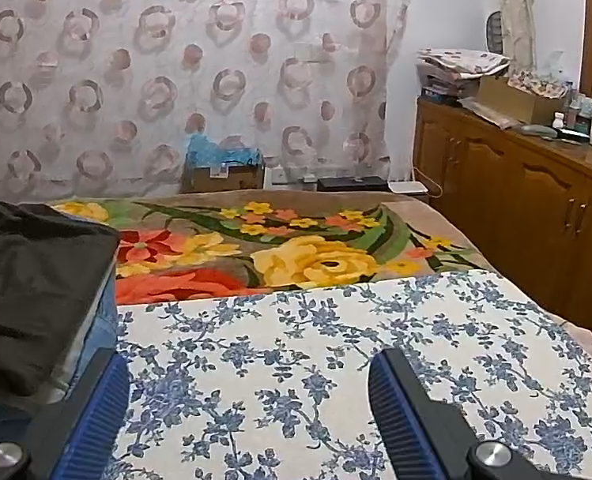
[request] Tell me how far into the scene the surface at 303,100 sits, measured from the camera. I need it in feet. Just the number.
[reply] 7.2
[request] Tell me how far into the scene the surface at 507,181 sits, measured from the camera. I need it in feet. Just the number.
[reply] 5.9
[request] Tell me how far into the scene the surface at 444,164 sits, measured from the camera. I need it in feet. Just the number.
[reply] 7.3
